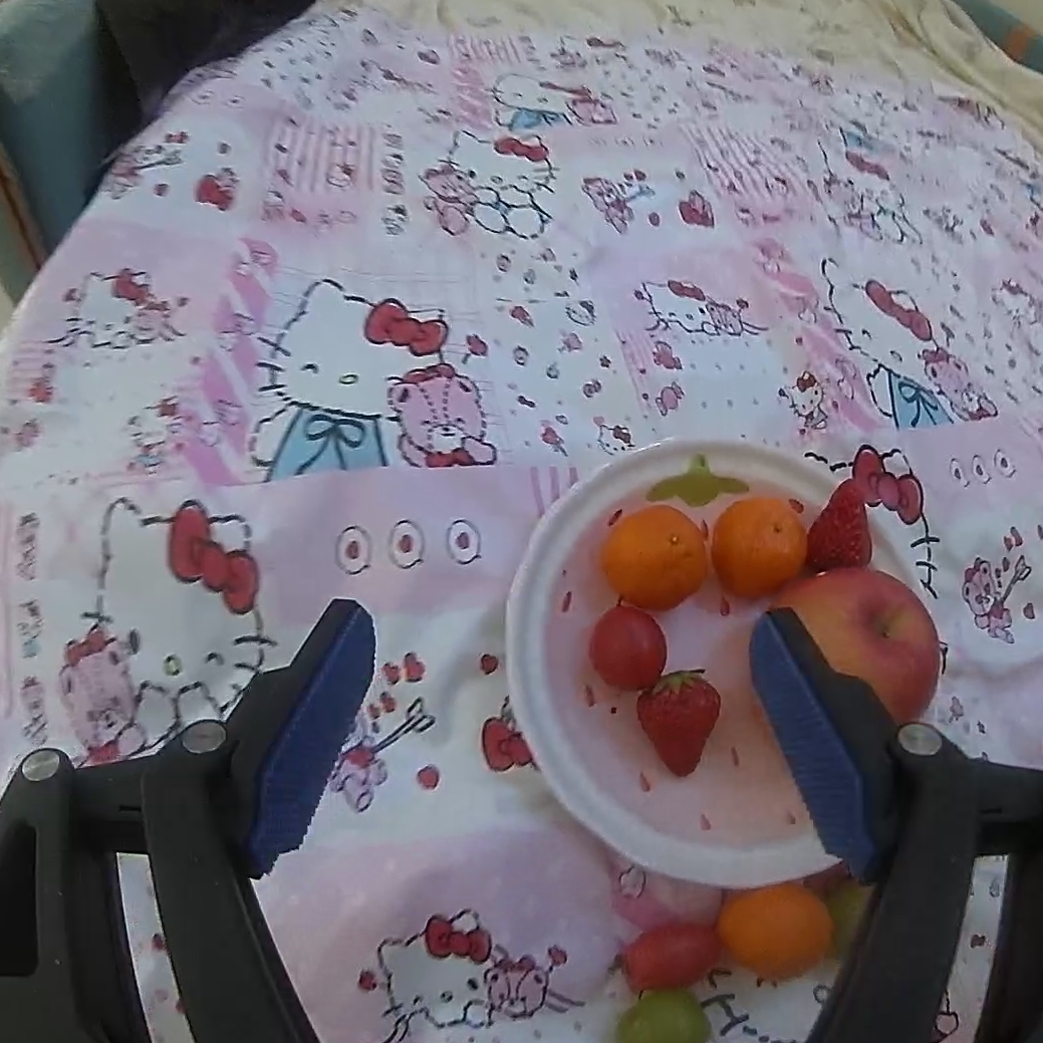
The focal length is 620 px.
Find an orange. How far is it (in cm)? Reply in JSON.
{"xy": [654, 553], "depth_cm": 24.2}
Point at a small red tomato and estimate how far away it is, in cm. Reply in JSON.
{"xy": [625, 643], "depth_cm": 22.8}
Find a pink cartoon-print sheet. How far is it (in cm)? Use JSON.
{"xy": [385, 281], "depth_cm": 32.9}
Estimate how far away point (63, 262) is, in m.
0.248
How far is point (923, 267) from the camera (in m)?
0.415
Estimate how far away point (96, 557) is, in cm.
20.1
